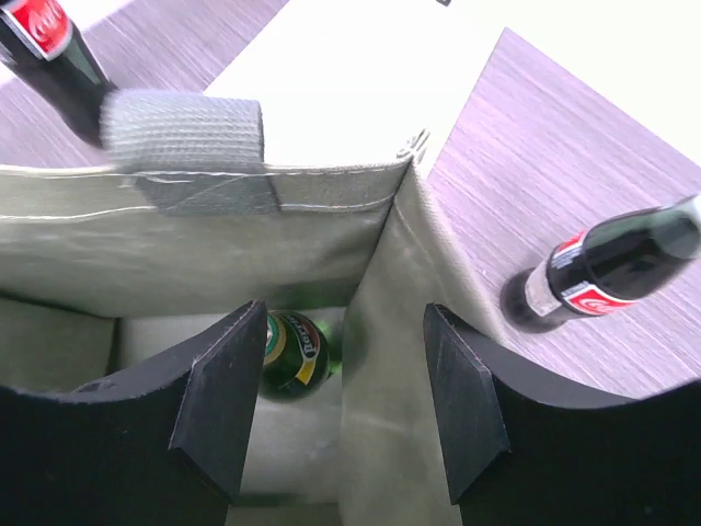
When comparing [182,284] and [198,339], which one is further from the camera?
[182,284]

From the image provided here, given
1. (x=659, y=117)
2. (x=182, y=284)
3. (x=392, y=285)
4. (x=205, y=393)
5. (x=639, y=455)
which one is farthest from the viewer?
(x=659, y=117)

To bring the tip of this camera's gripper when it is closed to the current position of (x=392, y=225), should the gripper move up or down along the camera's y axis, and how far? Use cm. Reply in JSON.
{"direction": "up", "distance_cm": 3.3}

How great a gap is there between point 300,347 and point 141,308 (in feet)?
0.520

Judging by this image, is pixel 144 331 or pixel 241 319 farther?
pixel 144 331

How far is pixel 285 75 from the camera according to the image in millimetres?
477

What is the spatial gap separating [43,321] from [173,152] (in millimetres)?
245

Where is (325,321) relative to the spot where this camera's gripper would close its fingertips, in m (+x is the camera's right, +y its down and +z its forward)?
(-0.021, 0.034, 0.231)

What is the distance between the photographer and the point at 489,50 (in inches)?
19.43

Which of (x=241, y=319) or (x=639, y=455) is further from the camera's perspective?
(x=241, y=319)

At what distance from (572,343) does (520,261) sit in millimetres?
90

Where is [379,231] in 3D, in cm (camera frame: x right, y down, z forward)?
(1.2, -1.4, 19.7)

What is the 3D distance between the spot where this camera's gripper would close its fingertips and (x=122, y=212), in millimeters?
95

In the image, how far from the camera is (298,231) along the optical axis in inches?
7.50

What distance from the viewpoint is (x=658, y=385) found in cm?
39.2

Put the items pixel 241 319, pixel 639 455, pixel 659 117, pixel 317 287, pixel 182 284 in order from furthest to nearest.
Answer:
pixel 659 117
pixel 317 287
pixel 182 284
pixel 241 319
pixel 639 455

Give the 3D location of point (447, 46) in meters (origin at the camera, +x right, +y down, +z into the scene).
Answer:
(0.110, -0.248, 0.490)

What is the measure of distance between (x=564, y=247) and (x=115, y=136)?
0.935 ft

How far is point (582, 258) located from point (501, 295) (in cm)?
14.2

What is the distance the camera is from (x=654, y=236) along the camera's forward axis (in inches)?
9.00

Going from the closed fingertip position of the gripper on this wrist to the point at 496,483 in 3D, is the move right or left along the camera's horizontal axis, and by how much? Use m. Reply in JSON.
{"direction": "right", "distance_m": 0.029}

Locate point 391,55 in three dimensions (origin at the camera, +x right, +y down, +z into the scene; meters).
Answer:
(0.045, -0.236, 0.486)

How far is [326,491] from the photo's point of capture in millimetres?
356

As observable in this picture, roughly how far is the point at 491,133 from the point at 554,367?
0.252 metres

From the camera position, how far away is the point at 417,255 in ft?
0.535

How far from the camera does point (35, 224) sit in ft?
0.561

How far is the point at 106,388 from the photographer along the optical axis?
2.84 inches
